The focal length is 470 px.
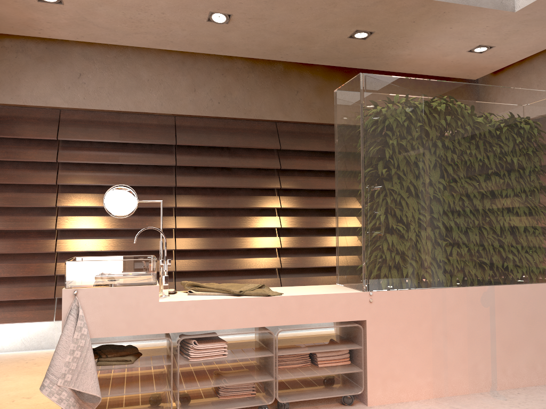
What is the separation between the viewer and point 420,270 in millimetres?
2652

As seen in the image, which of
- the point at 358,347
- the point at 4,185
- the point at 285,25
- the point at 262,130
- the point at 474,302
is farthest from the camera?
the point at 262,130

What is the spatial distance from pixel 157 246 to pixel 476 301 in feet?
8.62

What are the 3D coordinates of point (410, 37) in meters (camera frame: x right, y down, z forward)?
(1.12, -1.36, 3.84)

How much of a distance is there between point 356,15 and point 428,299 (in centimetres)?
209

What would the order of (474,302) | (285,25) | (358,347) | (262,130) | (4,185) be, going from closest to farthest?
(358,347) < (474,302) < (285,25) < (4,185) < (262,130)

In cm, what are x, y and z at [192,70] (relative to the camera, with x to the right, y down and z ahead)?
(-75, -125, 439)

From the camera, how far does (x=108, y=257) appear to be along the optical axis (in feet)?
8.25

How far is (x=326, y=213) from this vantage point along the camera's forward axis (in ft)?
15.4

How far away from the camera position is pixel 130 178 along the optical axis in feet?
13.6

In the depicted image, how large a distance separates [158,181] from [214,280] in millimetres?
1028

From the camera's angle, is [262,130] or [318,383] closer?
[318,383]

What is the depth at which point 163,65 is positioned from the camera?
14.2 ft

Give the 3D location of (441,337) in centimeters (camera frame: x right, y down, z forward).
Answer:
(95, 75, 267)

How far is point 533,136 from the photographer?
115 inches

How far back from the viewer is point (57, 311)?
3.94 metres

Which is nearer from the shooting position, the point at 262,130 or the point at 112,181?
the point at 112,181

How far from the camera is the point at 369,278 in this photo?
256cm

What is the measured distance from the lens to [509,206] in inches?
112

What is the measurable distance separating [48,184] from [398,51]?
324cm

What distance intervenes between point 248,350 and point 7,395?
1.46m

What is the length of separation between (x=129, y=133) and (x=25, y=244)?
1.26m

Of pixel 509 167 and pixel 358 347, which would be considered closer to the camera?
pixel 358 347
